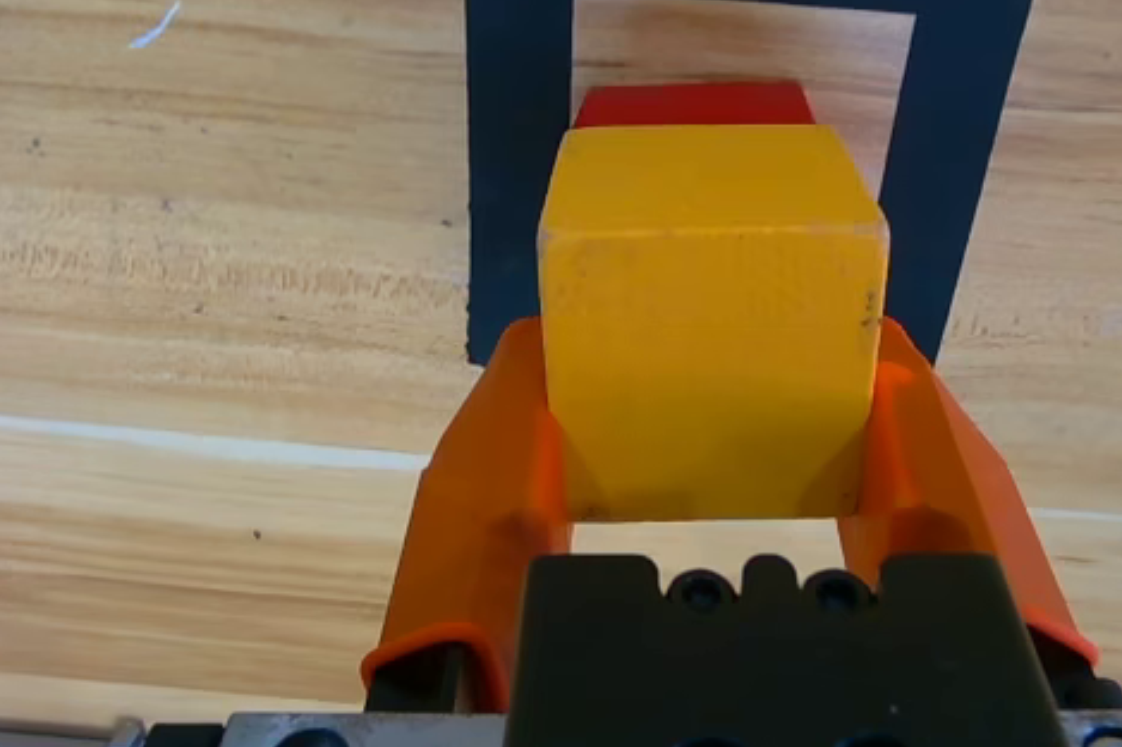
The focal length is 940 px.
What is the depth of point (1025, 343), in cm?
20.1
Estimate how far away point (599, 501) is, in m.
0.12
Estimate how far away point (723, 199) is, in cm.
11.1
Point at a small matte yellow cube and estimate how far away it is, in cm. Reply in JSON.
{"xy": [714, 254], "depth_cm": 10.6}
